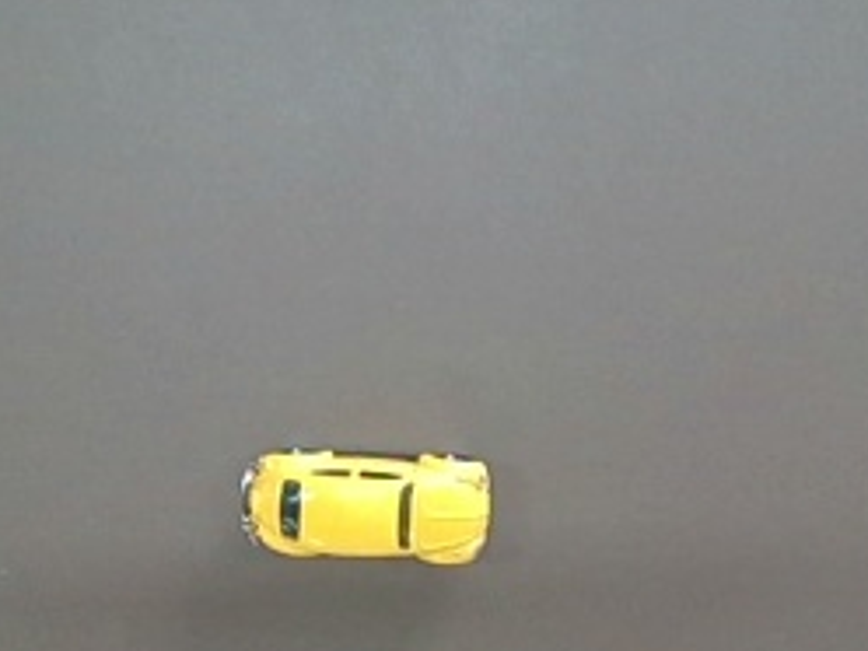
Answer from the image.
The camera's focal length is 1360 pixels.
the yellow car width across	45 mm
the yellow car longest dimension	108 mm
the yellow car camera range	585 mm
